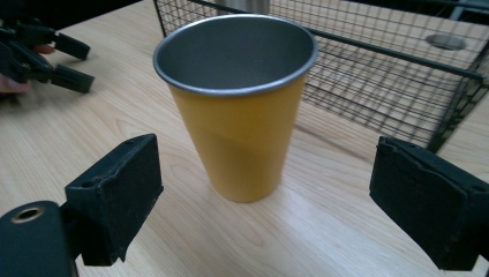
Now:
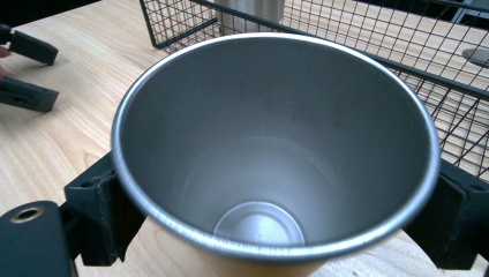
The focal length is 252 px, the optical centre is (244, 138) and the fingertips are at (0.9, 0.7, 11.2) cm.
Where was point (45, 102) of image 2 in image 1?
[85, 85]
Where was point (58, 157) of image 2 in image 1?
[97, 122]
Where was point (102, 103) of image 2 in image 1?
[127, 85]
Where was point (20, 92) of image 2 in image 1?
[68, 76]
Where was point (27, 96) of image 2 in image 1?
[73, 79]
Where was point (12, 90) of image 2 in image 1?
[62, 74]
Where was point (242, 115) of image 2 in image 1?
[228, 69]
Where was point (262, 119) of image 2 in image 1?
[241, 71]
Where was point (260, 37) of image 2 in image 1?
[234, 17]
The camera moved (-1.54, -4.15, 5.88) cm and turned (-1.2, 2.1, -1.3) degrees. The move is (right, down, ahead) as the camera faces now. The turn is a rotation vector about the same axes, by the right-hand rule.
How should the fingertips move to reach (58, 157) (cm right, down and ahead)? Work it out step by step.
Match in image 1: (97, 122)
Lens distortion: small
Without the rotation = (97, 122) rotated by (1.2, -2.1, 1.3) degrees = (85, 113)
Disparity in y = 113 − 157 = -44 px
Pixels from centre = 113 − 138 = -25 px
Depth = (focal length × move down − pixels from centre × move ahead) / disparity = (252 × (-4.15) − (-25) × 5.88) / (-44) = (-1045.8 − (-147)) / (-44) = -898.8 / (-44) = 20.4 cm
Right of the camera ≈ -15.2 cm
Down from the camera ≈ 1.6 cm
Offset = (right, down, depth) − fingertips = (-15.2, 1.6, 20.4) − (0.9, 0.7, 11.2) = (-16.1, 0.9, 9.2) cm
Is that point where the fingertips would close? no
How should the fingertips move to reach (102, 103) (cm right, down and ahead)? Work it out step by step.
Match in image 1: (127, 85)
Lens distortion: small
Without the rotation = (127, 85) rotated by (1.2, -2.1, 1.3) degrees = (116, 76)
Disparity in y = 76 − 103 = -27 px
Pixels from centre = 76 − 138 = -62 px
Depth = (focal length × move down − pixels from centre × move ahead) / disparity = (252 × (-4.15) − (-62) × 5.88) / (-27) = (-1045.8 − (-364.56)) / (-27) = -681.24 / (-27) = 25.2 cm
Right of the camera ≈ -14.4 cm
Down from the camera ≈ -3.6 cm
Offset = (right, down, depth) − fingertips = (-14.4, -3.6, 25.2) − (0.9, 0.7, 11.2) = (-15.3, -4.3, 14.0) cm
Is that point where the fingertips would close? no
